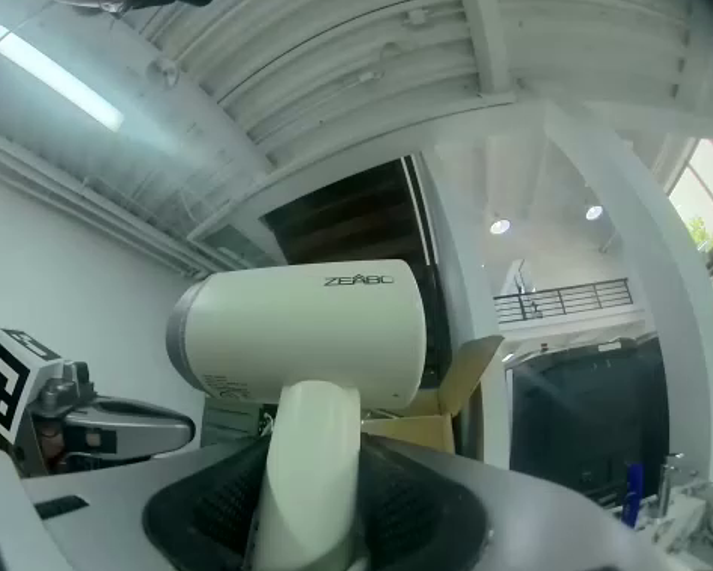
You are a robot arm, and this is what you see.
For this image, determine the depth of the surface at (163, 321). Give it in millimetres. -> around 1850 mm
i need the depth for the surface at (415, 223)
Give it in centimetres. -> around 192.1 cm
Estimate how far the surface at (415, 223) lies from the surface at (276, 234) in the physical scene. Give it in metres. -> around 1.253 m
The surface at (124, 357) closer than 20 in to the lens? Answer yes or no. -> no
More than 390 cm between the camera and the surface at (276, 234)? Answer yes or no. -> no
